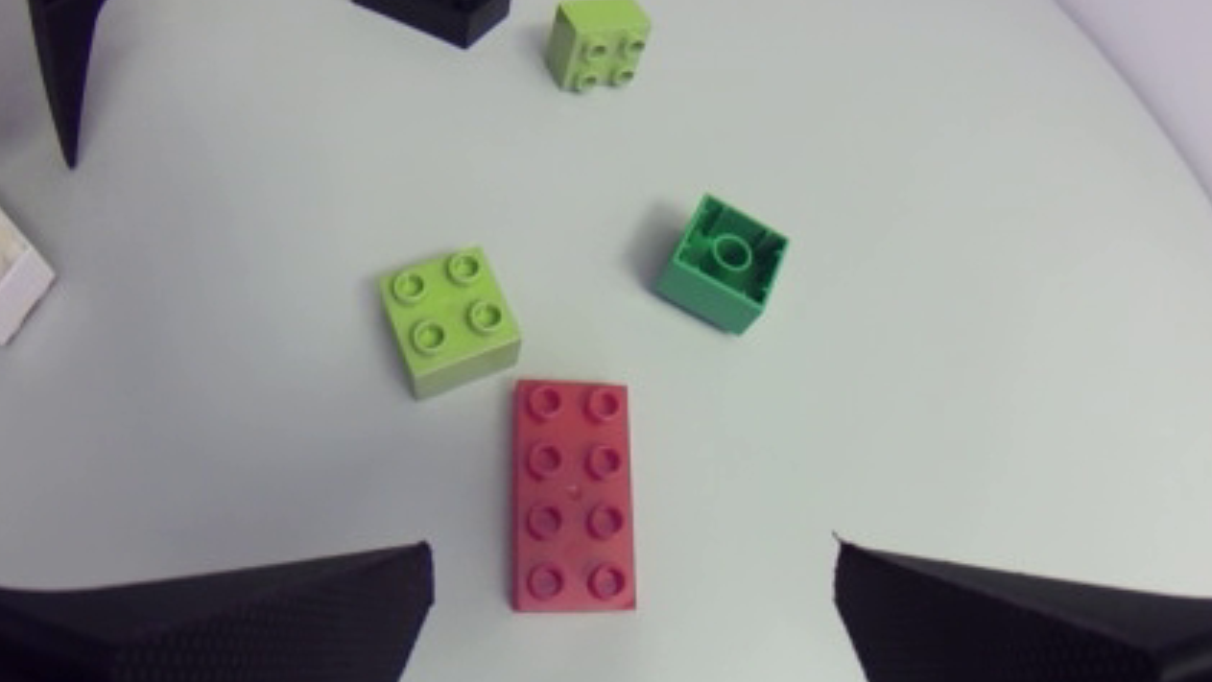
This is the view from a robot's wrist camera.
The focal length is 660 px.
Question: Does the red brick @ (574, 496) span less than 5 centimetres in width? Reply YES or NO.
Answer: YES

Question: Would a person carrying the lime square brick @ (453, 320) over to the dark green brick @ (726, 260) have to move it toward the right or the left side of the photo?
Answer: right

Question: How far should the red brick @ (574, 496) move left/right, up/down and forward/back, in the camera's frame, to reach where the dark green brick @ (726, 260) is? Answer in centimetres. No need to be exact. Positive means right and down and forward.
Answer: [4, -7, 4]

Question: To get the small lime brick @ (606, 38) to the lime square brick @ (453, 320), which way does it have to go in the frame: down or up?
Answer: down

